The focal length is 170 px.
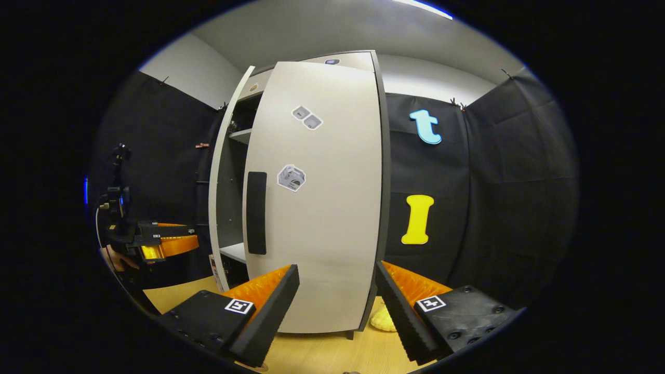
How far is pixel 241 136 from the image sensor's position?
0.478m

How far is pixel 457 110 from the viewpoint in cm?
74.5

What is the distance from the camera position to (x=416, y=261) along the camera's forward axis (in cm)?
77.7

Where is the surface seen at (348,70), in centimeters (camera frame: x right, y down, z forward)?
(3.7, -34.8, 31.4)

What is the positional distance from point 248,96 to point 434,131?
0.963m

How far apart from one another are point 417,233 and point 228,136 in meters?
0.995

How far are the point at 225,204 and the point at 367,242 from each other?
46.3 cm

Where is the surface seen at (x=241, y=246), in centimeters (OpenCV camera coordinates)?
(-32.3, 22.3, 49.0)

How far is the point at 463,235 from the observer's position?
70.4cm

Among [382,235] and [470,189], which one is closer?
[382,235]

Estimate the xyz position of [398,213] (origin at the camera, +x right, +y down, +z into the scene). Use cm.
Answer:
(34.3, 13.2, 82.1)

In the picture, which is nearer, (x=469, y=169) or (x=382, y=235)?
(x=382, y=235)

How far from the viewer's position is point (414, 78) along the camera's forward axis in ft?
3.010

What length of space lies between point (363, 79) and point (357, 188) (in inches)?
11.98

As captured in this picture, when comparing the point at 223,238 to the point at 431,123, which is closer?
the point at 223,238

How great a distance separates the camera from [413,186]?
80.8cm

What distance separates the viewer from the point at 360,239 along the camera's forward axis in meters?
0.297

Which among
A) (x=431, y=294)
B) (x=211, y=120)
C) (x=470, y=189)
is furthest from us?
(x=211, y=120)

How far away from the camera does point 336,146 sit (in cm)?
29.9

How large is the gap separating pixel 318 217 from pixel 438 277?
37.88 inches

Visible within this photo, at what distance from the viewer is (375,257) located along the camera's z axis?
29.6 centimetres

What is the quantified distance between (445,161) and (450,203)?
0.886 feet

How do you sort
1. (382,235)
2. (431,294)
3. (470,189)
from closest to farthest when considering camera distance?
(431,294) → (382,235) → (470,189)
